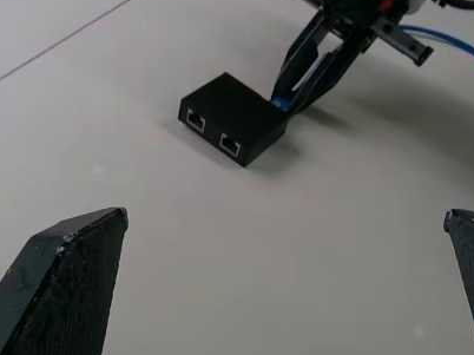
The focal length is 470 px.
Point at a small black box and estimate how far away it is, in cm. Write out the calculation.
Position in the image: (225, 112)
Edges: (197, 91), (270, 144)
Apparent size = √((270 − 197)² + (144 − 91)²) = 90 px
Actual size ≈ 5.7 cm
Depth = focal length × actual size ÷ apparent size = 470 × 5.7 ÷ 90 = 29.8 cm
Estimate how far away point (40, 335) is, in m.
0.063
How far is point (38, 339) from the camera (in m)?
0.062
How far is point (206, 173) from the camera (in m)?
0.277
